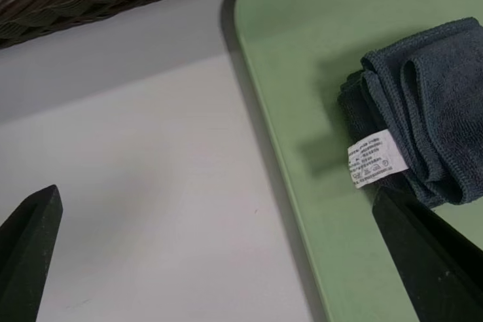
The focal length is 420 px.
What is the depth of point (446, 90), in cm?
22.9
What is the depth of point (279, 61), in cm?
27.5
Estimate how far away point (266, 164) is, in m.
0.275
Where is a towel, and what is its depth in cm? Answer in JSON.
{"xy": [447, 105], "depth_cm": 23.1}
